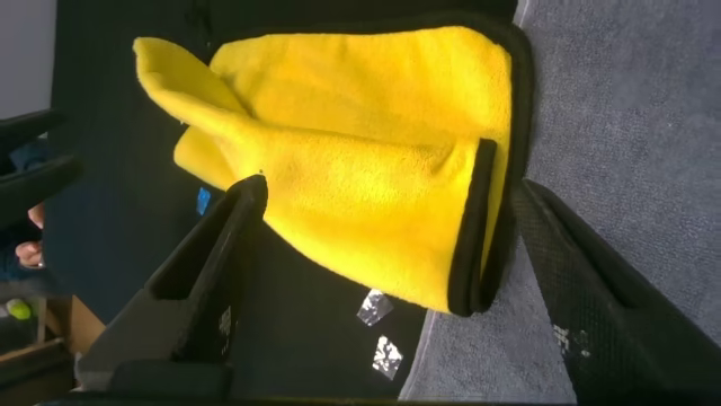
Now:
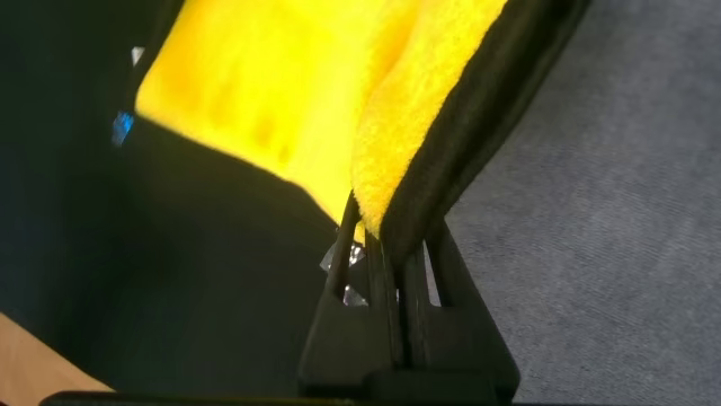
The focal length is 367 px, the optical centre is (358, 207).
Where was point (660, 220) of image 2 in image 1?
[687, 272]
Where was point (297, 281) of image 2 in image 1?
[338, 331]
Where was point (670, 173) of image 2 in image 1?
[690, 221]
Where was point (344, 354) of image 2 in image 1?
on the gripper
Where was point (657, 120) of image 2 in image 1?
[664, 166]
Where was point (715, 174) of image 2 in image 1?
out of view
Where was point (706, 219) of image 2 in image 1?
out of view
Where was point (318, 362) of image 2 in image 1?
on the gripper
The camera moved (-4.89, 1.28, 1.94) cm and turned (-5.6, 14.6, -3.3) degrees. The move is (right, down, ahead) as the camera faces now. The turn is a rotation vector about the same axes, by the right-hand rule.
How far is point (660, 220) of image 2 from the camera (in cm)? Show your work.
Match in image 1: (687, 272)
Lens distortion: small
With the camera's turn undone = (687, 272) rotated by (5.6, -14.6, 3.3) degrees = (542, 241)
Parallax in x = 542 − 660 = -118 px
Pixels from centre = 542 − 358 = 184 px
Depth = (focal length × move right − pixels from centre × move ahead) / parallax = (367 × (-4.89) − 184 × 1.94) / (-118) = (-1794.63 − 356.96) / (-118) = -2151.59 / (-118) = 18.2 cm
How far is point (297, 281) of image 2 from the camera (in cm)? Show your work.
Match in image 1: (338, 331)
Lens distortion: small
With the camera's turn undone = (338, 331) rotated by (5.6, -14.6, 3.3) degrees = (236, 293)
Parallax in x = 236 − 297 = -61 px
Pixels from centre = 236 − 358 = -122 px
Depth = (focal length × move right − pixels from centre × move ahead) / parallax = (367 × (-4.89) − (-122) × 1.94) / (-61) = (-1794.63 − (-236.68)) / (-61) = -1557.95 / (-61) = 25.5 cm
